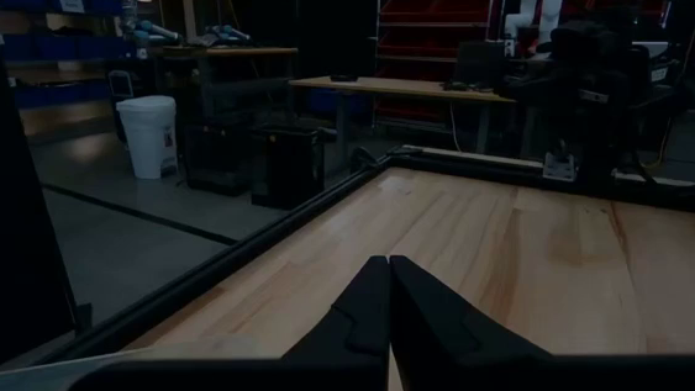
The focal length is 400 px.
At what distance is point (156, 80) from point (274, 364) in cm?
402.1

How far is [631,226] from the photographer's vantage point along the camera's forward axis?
21.76 inches

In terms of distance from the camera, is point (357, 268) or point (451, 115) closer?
point (357, 268)

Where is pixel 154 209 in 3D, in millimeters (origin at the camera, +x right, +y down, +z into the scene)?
(-1304, 93, 2715)

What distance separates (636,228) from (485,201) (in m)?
0.21

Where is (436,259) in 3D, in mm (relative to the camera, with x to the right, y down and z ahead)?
(103, 75, 462)

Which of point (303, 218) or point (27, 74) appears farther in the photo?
point (27, 74)

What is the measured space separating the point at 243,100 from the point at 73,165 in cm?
161.7

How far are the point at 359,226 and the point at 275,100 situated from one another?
12.102 ft

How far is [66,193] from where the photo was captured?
2.96 metres

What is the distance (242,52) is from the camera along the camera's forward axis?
139.42 inches

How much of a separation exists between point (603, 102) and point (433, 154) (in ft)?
1.18

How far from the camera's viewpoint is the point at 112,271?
1960mm

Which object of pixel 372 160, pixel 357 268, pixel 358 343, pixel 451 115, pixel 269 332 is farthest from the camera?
pixel 451 115

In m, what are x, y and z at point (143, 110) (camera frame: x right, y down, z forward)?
(-1.544, -0.644, 3.050)

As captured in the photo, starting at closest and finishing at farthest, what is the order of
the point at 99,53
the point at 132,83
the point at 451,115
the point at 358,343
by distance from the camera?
the point at 358,343
the point at 451,115
the point at 132,83
the point at 99,53

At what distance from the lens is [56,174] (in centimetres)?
334.9

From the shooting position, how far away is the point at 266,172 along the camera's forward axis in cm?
274.5

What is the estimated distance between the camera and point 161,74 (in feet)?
11.60

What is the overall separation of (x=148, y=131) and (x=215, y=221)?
1126mm

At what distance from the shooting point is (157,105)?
3089 millimetres

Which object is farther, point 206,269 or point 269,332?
point 206,269

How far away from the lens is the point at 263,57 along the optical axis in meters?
4.00
